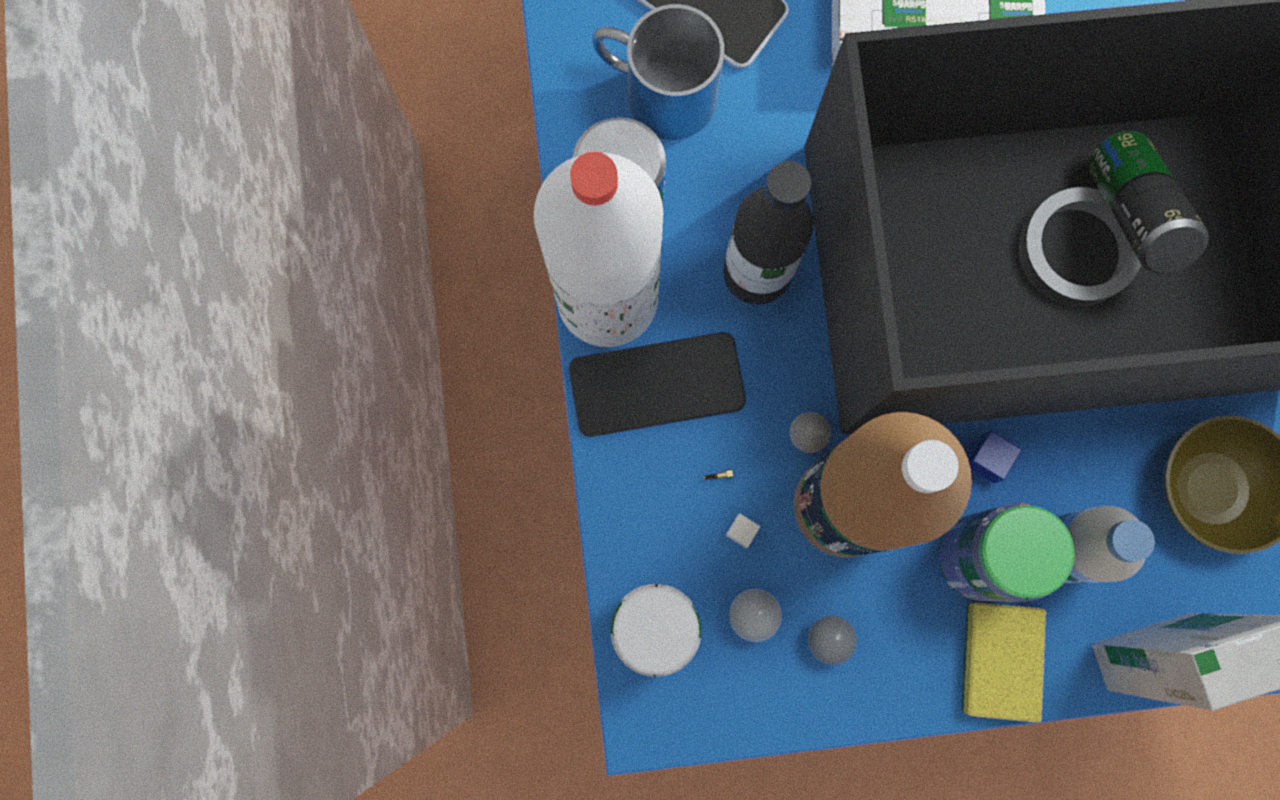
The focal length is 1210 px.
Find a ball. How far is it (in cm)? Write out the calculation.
Pixel: (832, 640)
Endpoints: (832, 615), (832, 664)
Span in the image = 664 − 615 = 49 px
True span ≈ 3.9 cm
Distance = focal length × true span ÷ span in the image = 1210 × 3.9 ÷ 49 = 96.3 cm
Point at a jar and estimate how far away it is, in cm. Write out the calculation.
Pixel: (1007, 554)
Endpoints: (1006, 505), (1006, 600)
Span in the image = 600 − 505 = 95 px
True span ≈ 7.0 cm
Distance = focal length × true span ÷ span in the image = 1210 × 7.0 ÷ 95 = 89.2 cm
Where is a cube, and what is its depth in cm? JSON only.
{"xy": [993, 457], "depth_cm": 100.3}
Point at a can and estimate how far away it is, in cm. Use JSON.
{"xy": [1147, 203], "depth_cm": 95.4}
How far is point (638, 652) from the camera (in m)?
0.893
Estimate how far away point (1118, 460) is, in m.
1.033
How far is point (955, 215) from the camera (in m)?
1.065
